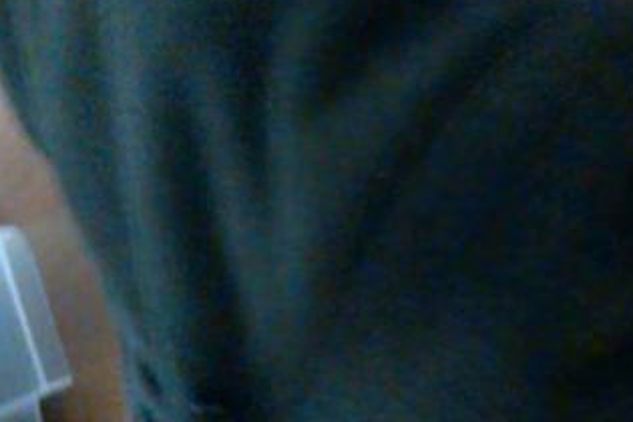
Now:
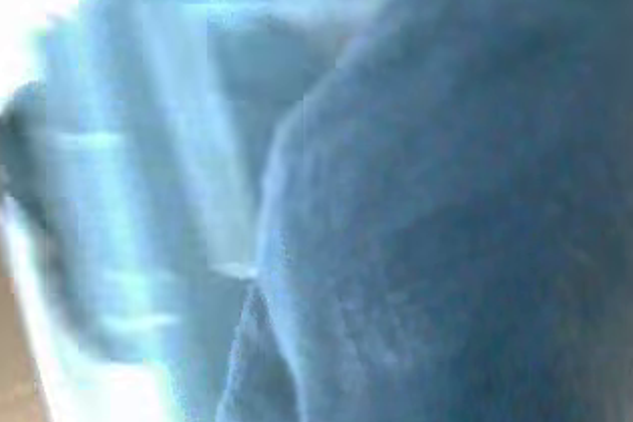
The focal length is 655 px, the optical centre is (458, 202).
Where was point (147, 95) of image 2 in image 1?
out of view
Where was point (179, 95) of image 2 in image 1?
out of view
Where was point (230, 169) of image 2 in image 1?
out of view
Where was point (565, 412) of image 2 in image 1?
moved
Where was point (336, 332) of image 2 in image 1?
moved
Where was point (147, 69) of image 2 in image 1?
out of view
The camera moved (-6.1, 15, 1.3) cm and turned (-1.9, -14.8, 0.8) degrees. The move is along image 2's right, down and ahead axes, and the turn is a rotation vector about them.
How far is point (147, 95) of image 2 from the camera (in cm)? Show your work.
Match in image 1: out of view, so can't triangulate
Depth ≈ 26.8 cm
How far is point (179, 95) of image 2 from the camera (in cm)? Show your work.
Match in image 1: out of view, so can't triangulate
Depth ≈ 27.2 cm
